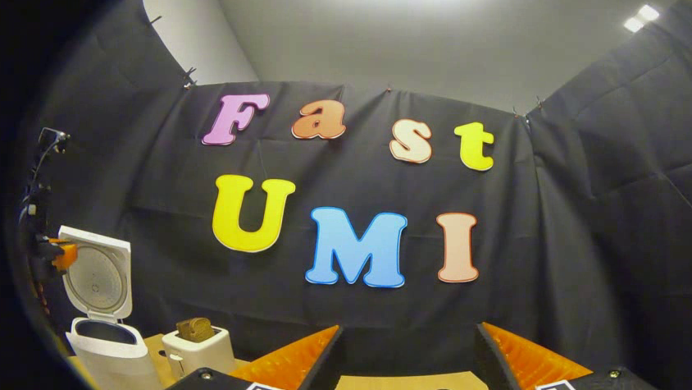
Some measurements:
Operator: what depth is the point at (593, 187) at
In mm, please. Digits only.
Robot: 619
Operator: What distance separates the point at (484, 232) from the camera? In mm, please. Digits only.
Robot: 912
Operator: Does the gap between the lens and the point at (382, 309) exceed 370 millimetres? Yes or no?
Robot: Yes
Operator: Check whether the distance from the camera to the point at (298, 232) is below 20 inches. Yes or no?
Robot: No
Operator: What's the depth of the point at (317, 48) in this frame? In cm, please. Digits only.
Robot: 233.1
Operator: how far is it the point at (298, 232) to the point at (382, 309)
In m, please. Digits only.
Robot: 0.420
